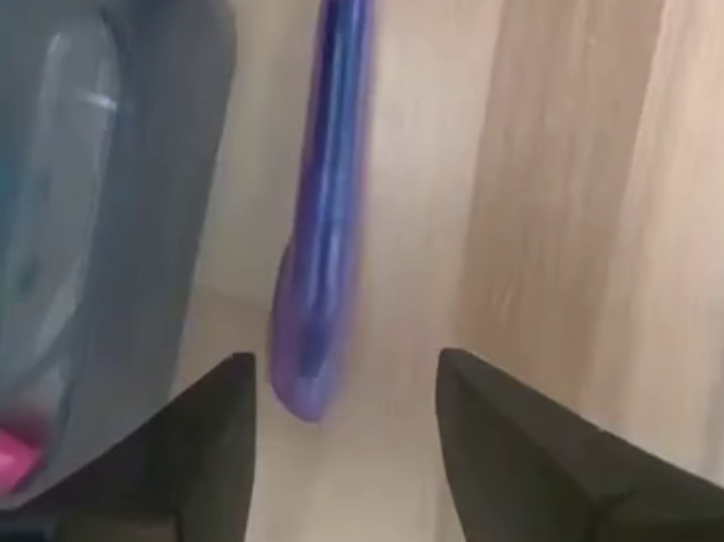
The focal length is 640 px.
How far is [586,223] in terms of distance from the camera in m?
0.126

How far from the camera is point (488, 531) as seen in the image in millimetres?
88

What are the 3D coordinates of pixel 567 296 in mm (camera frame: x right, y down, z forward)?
(38, 5, 126)

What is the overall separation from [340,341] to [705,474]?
7.2 centimetres

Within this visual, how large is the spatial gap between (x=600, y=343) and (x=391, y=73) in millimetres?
66

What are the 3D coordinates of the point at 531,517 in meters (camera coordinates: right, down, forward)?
(0.020, 0.029, 0.077)

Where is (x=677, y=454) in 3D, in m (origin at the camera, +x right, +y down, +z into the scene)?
(0.059, 0.034, 0.126)

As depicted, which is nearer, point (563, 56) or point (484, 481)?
point (484, 481)

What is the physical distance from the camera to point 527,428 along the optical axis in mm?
79

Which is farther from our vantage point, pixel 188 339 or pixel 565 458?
pixel 188 339

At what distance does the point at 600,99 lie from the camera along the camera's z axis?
12.5 centimetres

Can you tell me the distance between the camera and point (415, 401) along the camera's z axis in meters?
0.130

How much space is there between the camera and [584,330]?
126 millimetres

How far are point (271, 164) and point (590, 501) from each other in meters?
0.090

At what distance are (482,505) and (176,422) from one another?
4.4 cm

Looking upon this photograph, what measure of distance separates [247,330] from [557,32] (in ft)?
0.277

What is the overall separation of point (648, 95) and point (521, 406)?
72 mm

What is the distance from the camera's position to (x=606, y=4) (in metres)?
0.125

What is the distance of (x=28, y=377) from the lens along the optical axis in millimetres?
124

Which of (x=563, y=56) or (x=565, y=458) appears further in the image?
(x=563, y=56)

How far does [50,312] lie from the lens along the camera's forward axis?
12.4 cm
